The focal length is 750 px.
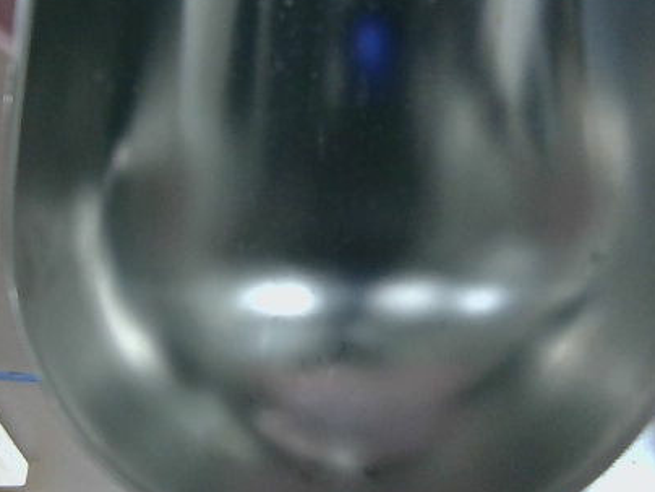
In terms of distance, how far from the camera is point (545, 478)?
97 mm

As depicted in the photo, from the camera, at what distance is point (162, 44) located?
8.5 centimetres

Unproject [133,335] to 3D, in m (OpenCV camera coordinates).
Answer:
(-0.023, 0.011, 0.090)

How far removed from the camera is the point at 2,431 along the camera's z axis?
0.473 meters

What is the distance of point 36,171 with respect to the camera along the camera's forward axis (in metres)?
0.092

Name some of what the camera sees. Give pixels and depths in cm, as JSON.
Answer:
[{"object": "scoop", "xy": [359, 184], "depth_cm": 8.3}]

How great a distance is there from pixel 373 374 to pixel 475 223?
0.021m

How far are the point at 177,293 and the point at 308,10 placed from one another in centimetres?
3.5

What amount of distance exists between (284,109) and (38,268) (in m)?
0.039

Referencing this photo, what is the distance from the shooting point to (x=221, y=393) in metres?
0.089

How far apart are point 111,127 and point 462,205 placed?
42mm

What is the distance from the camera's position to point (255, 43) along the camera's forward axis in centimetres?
8.2

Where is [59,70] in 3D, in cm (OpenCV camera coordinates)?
(-3.3, -2.1, 9.0)

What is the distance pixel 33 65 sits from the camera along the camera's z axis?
9.2 cm

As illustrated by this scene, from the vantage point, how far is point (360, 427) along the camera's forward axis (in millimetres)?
89
